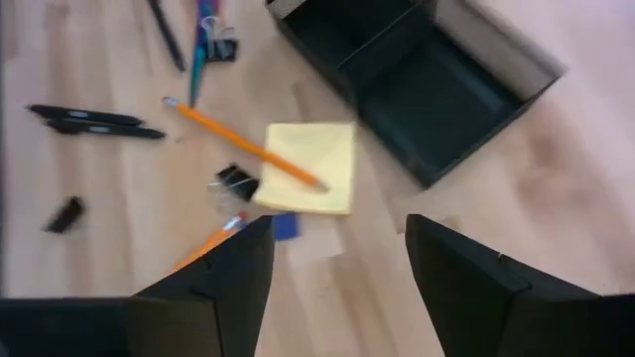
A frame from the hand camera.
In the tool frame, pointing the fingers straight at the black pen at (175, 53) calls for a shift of 15.3 centimeters to the left and 5.9 centimeters up.
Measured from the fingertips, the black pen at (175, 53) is 29.9 centimeters away.
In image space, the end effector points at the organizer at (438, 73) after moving up.
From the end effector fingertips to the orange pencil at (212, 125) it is 21.9 centimeters.
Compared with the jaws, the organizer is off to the right.
